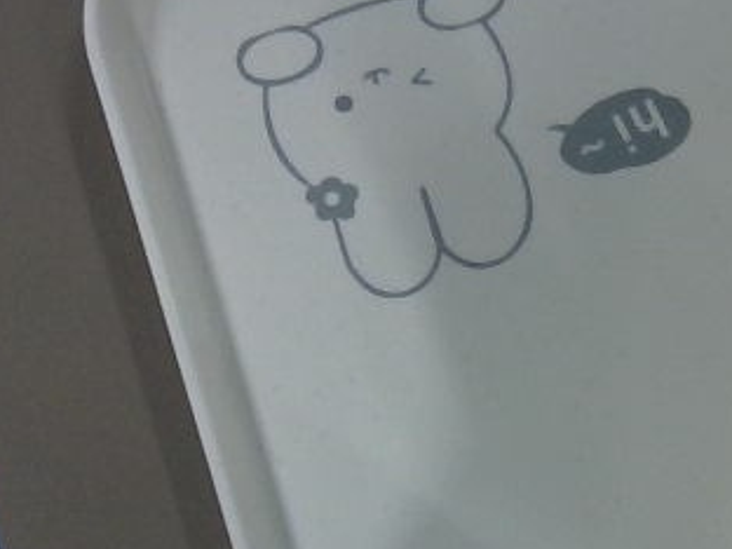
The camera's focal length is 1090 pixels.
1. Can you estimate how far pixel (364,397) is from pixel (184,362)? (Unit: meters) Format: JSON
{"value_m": 0.039}
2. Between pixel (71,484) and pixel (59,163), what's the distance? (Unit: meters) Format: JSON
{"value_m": 0.069}
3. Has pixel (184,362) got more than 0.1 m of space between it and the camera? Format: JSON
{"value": true}
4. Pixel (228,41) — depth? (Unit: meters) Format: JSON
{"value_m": 0.235}
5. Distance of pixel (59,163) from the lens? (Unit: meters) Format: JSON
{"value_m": 0.232}
